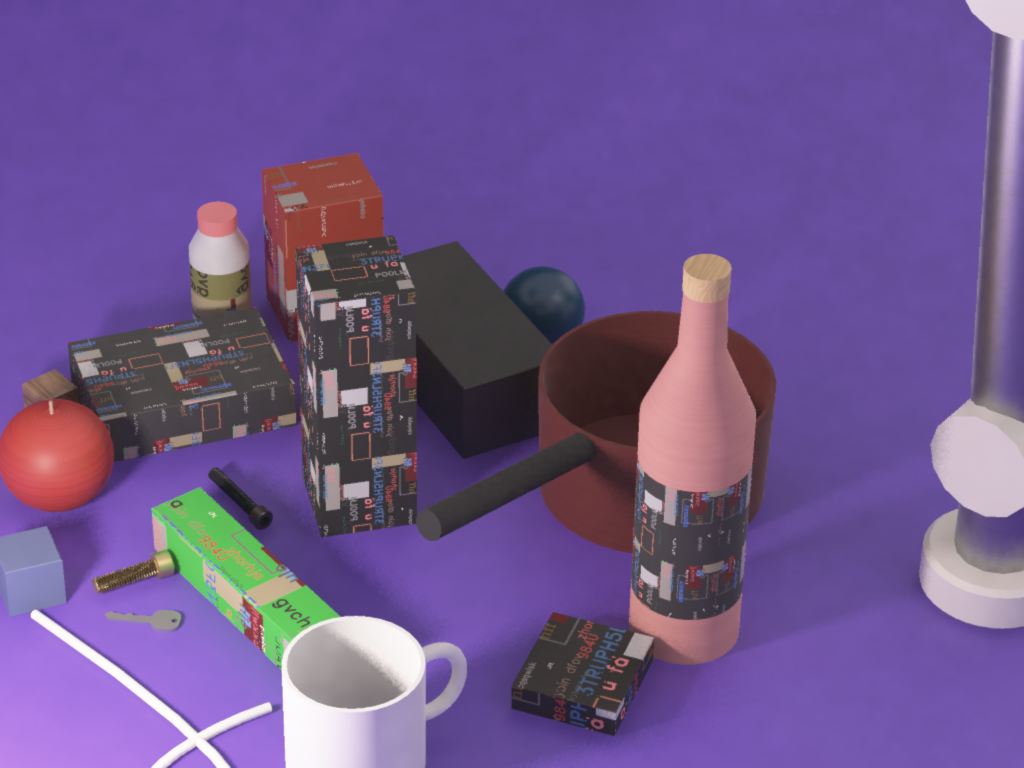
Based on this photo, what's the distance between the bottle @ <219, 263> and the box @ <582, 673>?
The distance is about 0.49 meters.

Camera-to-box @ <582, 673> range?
It's roughly 2.00 meters from the lens.

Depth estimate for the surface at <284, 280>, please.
Somewhere near 2.31 meters.

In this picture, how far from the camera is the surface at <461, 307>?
Its depth is about 2.26 meters.

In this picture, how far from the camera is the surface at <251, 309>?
2.30 meters.

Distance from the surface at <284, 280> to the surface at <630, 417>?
Best guess: 0.29 meters.

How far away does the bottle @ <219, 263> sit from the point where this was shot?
I'd estimate 2.30 meters.

